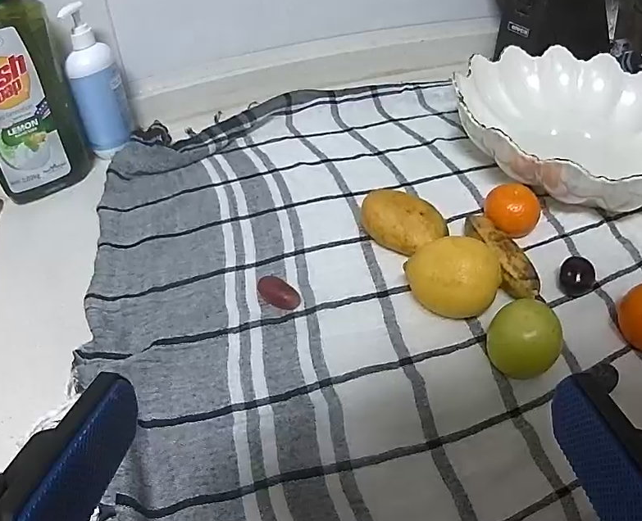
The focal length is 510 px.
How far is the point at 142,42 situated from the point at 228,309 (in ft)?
1.252

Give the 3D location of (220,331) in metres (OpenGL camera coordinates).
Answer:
(-0.071, -0.051, -0.352)

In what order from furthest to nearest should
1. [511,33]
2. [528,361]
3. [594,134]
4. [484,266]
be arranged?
[511,33]
[594,134]
[484,266]
[528,361]

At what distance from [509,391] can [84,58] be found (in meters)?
0.516

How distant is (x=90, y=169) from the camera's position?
1.782 ft

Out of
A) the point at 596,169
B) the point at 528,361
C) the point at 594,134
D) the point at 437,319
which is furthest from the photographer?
the point at 594,134

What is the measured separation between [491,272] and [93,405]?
0.271m

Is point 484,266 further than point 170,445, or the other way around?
point 484,266

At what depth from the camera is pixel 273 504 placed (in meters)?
0.257

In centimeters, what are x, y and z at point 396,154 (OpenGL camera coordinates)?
(7.6, 10.8, -50.2)

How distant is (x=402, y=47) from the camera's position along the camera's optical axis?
639 mm

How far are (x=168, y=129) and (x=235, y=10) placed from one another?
17.1 centimetres

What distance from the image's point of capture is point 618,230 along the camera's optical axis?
38.7 centimetres

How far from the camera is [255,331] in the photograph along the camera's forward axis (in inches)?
13.83

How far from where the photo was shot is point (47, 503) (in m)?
0.068

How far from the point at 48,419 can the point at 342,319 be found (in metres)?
0.223

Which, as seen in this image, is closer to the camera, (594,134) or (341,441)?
(341,441)

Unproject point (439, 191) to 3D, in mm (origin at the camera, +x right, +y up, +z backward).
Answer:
(108, 63, -451)

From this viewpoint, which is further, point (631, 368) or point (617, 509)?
point (631, 368)

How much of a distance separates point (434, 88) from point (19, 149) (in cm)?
49.6

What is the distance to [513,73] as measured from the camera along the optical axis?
0.529 meters

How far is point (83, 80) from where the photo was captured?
0.485 m

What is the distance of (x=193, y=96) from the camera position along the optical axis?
1.970ft
